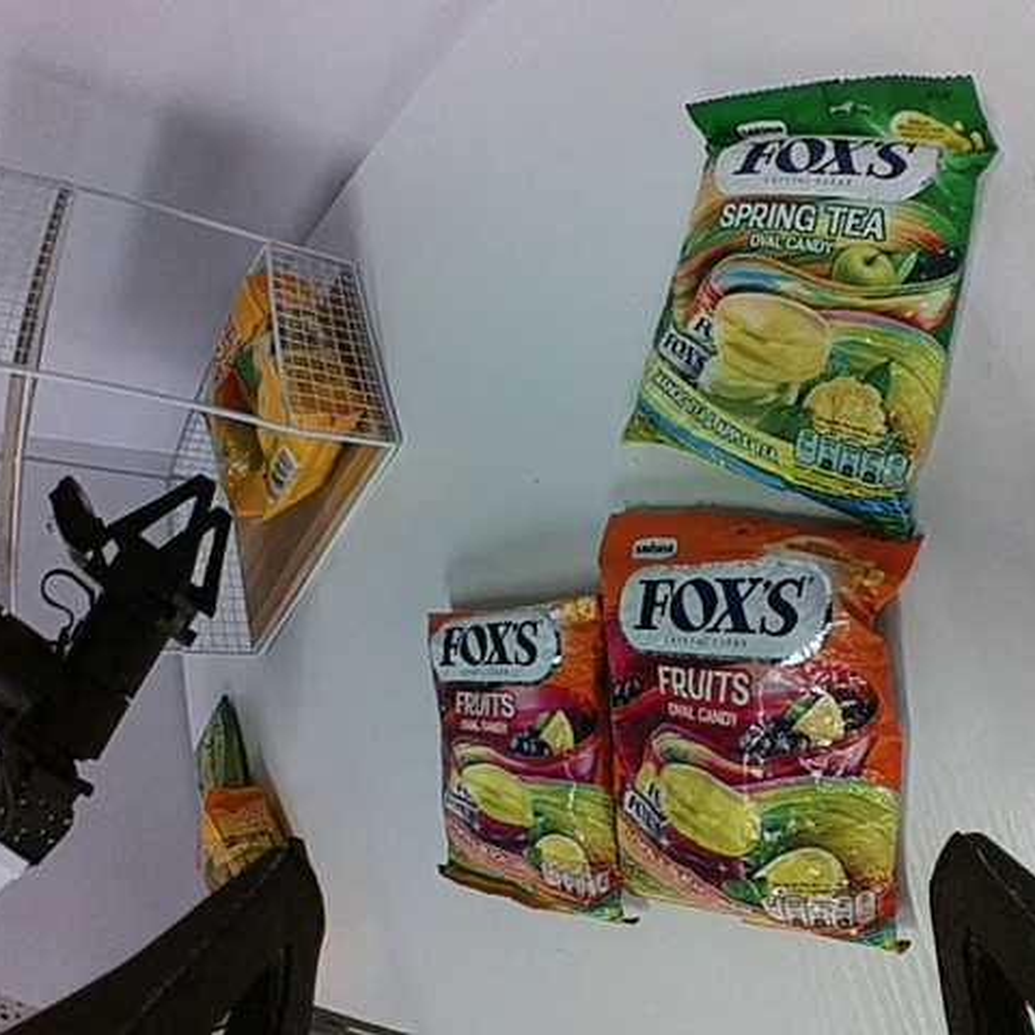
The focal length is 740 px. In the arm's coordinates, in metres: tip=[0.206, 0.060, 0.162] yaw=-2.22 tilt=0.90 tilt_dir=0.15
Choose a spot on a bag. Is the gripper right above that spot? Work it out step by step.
Bag: pixel (794, 371)
Going straight down, the gripper lands at: (974, 717)
Error right in the picture ≈ -0.053 m
Error up in the picture ≈ 0.121 m
Picture right, in the arm's axes = (cos(yaw), sin(yaw)) = (cos(-2.22), sin(-2.22)) = (-0.605, -0.797)
Picture up, in the arm's axes = (-sin(yaw), cos(yaw)) = (0.797, -0.605)
Move = error right × picture right + error up × picture up = -0.053 × (-0.605, -0.797) + 0.121 × (0.797, -0.605) = (0.129, -0.031) m
Target = tip + move = (0.206, 0.060) + (0.129, -0.031) = (0.335, 0.029) m
Distance to move = √(0.129² + (-0.031)²) = 0.133 m
Lined up (within 0.02 m)? 0.133 ≥ 0.02, so no
